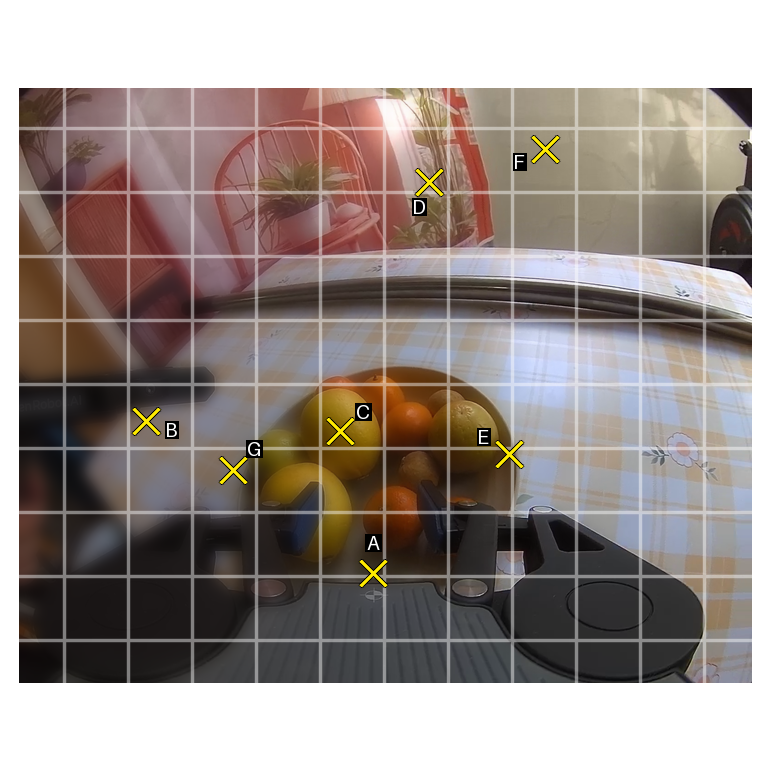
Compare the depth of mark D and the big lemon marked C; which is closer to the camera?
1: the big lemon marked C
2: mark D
1: the big lemon marked C
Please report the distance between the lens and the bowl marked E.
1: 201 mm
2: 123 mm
1: 201 mm
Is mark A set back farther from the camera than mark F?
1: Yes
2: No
2: No
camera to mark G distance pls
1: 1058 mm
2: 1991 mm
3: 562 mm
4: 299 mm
4: 299 mm
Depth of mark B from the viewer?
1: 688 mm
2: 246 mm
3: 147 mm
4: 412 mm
4: 412 mm
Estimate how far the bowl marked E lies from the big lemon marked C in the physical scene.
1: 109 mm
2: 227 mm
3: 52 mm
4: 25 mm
1: 109 mm
